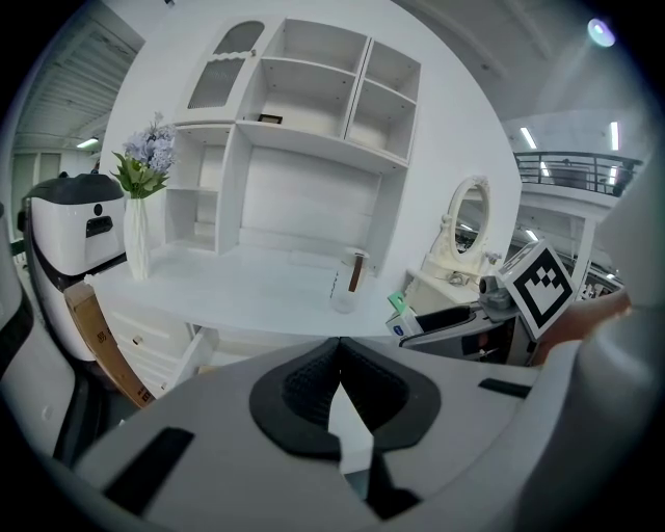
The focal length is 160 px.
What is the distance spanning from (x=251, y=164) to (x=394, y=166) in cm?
67.0

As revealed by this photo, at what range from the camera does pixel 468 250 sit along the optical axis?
1136 mm

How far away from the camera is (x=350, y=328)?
13.40 inches

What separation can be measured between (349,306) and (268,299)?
0.666 ft

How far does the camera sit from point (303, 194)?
0.74 metres

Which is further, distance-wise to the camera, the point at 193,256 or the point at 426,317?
the point at 193,256

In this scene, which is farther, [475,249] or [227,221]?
[475,249]

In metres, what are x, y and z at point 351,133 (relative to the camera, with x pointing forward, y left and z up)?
(0.674, -0.089, 0.683)

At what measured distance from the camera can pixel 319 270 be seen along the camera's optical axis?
629 mm

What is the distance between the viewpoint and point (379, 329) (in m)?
0.35

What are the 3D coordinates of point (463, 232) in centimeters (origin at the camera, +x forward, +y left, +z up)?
(109.3, -109.4, 27.3)

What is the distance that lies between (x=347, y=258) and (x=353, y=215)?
21.66 inches

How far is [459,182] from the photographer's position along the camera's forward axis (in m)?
0.90

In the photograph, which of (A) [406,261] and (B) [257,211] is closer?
(B) [257,211]

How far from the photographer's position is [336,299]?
0.38 meters

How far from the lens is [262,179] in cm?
67.7

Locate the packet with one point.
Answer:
(400, 309)

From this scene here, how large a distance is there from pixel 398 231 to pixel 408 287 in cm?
39.4
